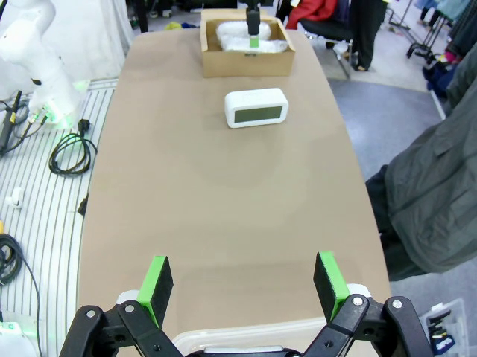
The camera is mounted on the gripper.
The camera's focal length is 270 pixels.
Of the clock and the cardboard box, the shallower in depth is the clock.
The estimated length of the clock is 13.8 cm.
